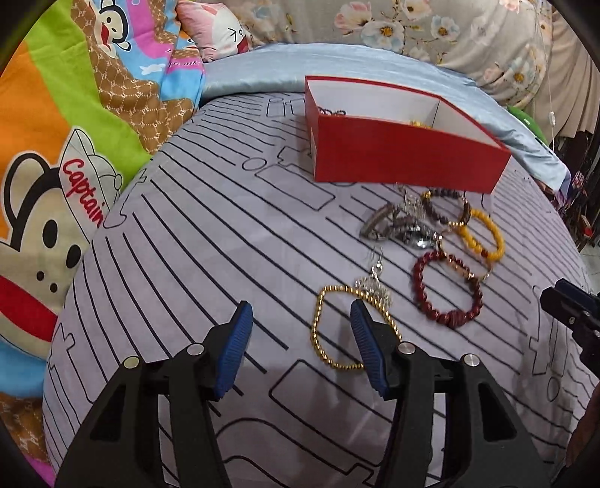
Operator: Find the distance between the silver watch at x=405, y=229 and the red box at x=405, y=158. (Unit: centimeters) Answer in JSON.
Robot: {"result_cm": 7.1}
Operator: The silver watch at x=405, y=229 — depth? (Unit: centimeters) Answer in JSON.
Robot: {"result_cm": 16.1}
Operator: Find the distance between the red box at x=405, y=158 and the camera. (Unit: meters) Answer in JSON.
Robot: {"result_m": 0.182}
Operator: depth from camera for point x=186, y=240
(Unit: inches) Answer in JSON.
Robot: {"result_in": 6.5}
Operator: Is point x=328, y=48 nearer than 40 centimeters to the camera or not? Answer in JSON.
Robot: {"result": false}
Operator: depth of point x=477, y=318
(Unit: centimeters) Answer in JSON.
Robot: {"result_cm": 12.5}
